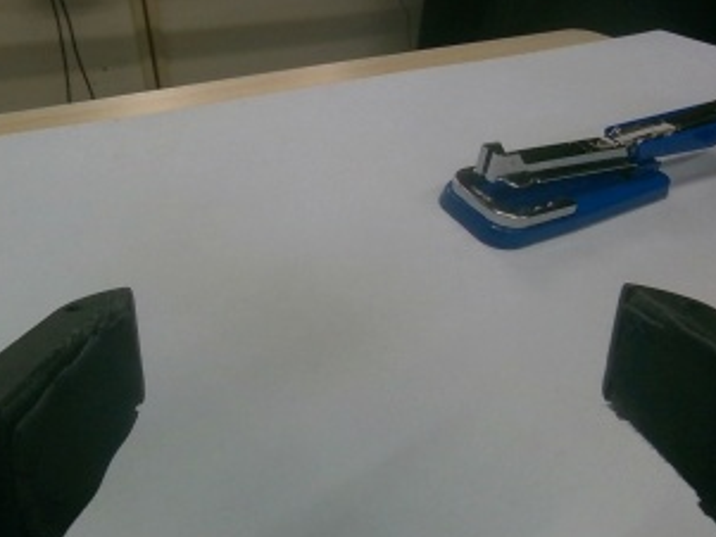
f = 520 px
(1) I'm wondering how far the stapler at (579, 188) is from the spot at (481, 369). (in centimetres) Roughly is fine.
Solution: The 3D distance between the spot at (481, 369) and the stapler at (579, 188) comes to 14 cm.
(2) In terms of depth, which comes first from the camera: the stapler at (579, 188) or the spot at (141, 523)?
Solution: Comparing how far the stapler at (579, 188) and the spot at (141, 523) are from the camera, the nearer is the spot at (141, 523).
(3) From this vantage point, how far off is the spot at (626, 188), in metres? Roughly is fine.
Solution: Along the camera's viewing axis, the spot at (626, 188) is 0.30 m out.
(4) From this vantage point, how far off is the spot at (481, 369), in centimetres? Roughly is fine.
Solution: The spot at (481, 369) has a depth from the camera of 20 cm.
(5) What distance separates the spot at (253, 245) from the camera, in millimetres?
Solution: Relative to the camera, the spot at (253, 245) sits at a depth of 249 mm.
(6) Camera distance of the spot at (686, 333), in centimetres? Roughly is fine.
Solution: The camera is separated from the spot at (686, 333) by 8 cm.
